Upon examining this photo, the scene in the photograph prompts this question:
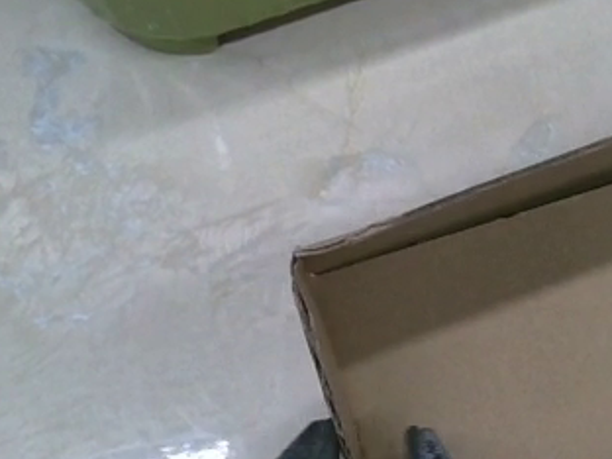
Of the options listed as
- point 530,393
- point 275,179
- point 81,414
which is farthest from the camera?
point 275,179

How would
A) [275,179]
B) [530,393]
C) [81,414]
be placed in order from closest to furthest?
[530,393], [81,414], [275,179]

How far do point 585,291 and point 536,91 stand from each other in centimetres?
24.0

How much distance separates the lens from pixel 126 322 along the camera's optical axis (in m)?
0.362

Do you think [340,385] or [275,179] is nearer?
[340,385]

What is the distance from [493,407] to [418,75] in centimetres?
26.0

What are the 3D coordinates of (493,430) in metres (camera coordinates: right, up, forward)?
(0.040, -0.043, 0.158)

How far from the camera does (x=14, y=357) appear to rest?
36.1cm

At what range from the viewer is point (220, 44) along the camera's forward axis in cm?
40.7

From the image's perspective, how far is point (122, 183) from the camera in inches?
15.19

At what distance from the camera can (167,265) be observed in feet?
1.213

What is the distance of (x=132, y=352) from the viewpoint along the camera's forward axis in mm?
357

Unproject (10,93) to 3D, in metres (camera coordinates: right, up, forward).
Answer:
(-0.143, 0.065, 0.407)

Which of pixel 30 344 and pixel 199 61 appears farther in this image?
pixel 199 61

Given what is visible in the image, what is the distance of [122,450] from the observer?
343mm

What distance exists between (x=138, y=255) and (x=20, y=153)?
0.260 feet

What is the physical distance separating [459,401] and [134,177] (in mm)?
260

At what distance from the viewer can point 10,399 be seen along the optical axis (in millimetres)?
355

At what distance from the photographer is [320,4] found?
41.0cm

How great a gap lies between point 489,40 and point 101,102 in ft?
0.646

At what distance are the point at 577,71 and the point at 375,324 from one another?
271mm

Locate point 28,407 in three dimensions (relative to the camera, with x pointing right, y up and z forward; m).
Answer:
(-0.123, -0.080, 0.353)
